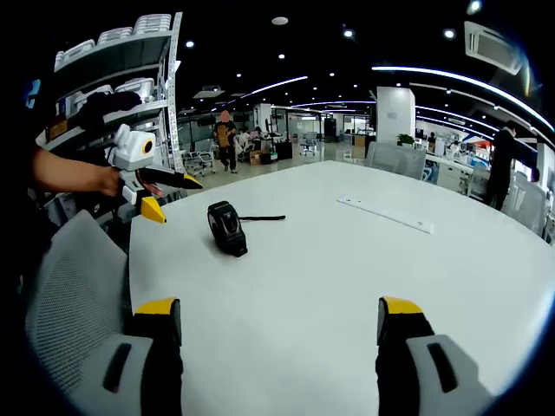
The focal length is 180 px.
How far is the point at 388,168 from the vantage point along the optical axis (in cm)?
109.7

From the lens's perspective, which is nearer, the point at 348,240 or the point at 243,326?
the point at 243,326

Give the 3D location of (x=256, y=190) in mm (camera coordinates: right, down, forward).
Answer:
(-87, -88, 664)

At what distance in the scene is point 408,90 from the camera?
3.40 m

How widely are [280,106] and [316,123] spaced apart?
1.38m

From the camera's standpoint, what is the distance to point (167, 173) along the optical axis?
296 millimetres

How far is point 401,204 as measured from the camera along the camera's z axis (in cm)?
50.6

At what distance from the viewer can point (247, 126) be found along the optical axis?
580.2 centimetres

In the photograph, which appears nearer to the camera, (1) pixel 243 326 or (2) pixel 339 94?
(1) pixel 243 326

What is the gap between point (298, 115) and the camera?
5.48 metres

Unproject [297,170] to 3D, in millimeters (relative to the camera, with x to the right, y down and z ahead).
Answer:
(85, -224, 914)

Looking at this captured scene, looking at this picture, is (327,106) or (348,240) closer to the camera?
(348,240)

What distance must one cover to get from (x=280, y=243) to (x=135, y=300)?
30.1 cm

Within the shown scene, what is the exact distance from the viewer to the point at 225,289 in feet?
0.85

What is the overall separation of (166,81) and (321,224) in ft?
3.81

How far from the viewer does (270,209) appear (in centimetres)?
51.0

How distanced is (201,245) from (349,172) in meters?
0.77
